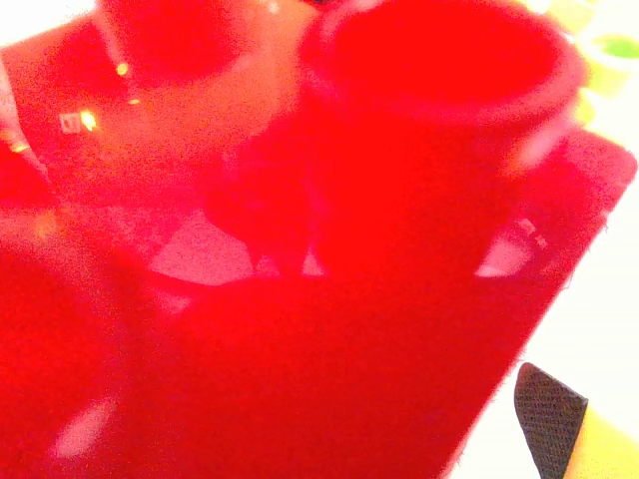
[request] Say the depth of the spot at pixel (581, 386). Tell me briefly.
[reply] It's about 7.7 centimetres away.
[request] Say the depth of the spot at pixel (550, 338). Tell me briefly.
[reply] It's about 14.0 centimetres away.
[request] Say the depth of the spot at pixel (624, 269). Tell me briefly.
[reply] It's about 15.6 centimetres away.
